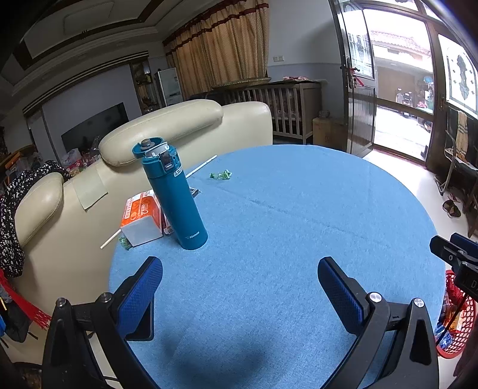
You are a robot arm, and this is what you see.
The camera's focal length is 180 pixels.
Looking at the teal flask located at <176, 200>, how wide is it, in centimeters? 6.1cm
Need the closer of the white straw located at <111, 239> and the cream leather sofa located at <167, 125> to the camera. the white straw
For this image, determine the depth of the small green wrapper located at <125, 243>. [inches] 16.0in
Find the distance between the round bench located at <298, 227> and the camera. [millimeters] 374mm
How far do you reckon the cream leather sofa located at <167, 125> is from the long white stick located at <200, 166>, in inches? 8.2in
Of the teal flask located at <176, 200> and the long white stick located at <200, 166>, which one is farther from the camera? the long white stick
